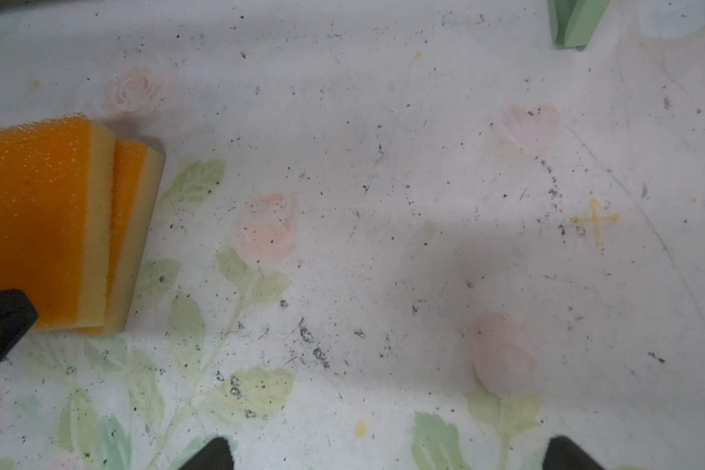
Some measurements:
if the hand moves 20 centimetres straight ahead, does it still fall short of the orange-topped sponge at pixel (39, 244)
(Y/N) N
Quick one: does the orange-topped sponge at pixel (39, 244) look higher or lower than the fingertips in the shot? In the shot, the orange-topped sponge at pixel (39, 244) appears higher than the fingertips.
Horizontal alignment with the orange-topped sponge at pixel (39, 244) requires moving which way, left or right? The orange-topped sponge at pixel (39, 244)? left.
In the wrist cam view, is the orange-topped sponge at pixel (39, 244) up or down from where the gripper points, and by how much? That's 1.7 centimetres up, gripper frame.
